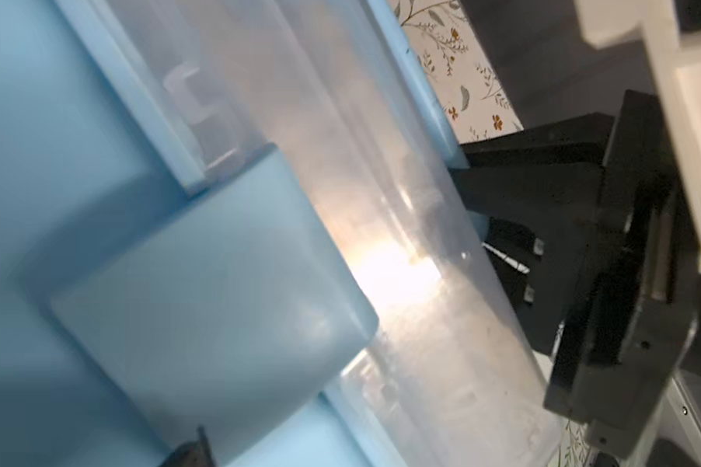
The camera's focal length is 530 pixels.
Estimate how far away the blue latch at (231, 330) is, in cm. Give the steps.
Physical span ~ 4.4 cm
Edges: (160, 224), (287, 415)
Span in pixels = sqrt((287 - 160)**2 + (415 - 224)**2) = 229 px
Distance from the camera = focal length * physical span / span in pixels = 530 * 4.4 / 229 = 10.2 cm
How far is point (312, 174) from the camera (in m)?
0.123
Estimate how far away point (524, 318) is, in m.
0.177
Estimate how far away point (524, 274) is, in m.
0.177
